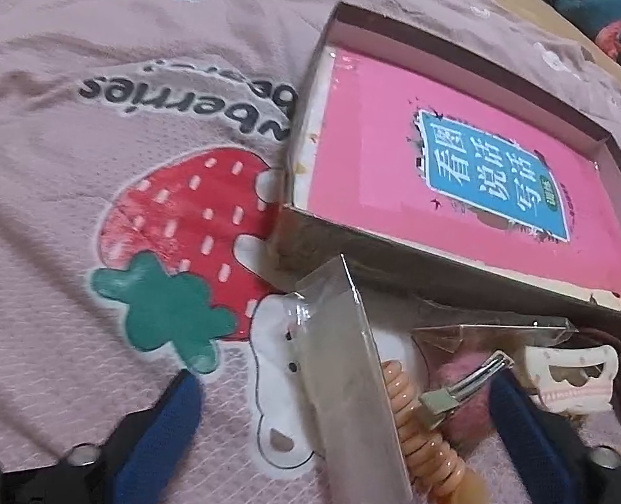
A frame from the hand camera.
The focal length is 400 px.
What's farther from the viewpoint: point 63,184 or point 619,269? Point 619,269
How far is point 619,269 to point 131,27? Give it in inches. 16.4 in
In the actual world, point 237,322 is how far from point 588,225? Give it in inches. 10.9 in
Out of point 237,322 and point 588,225, which is closer in? Point 237,322
Checking: how far is point 344,29 from my camera right now? Give it in inches. 11.1 in
Check if point 131,27 is closer to camera than point 204,163. (Y/N) N
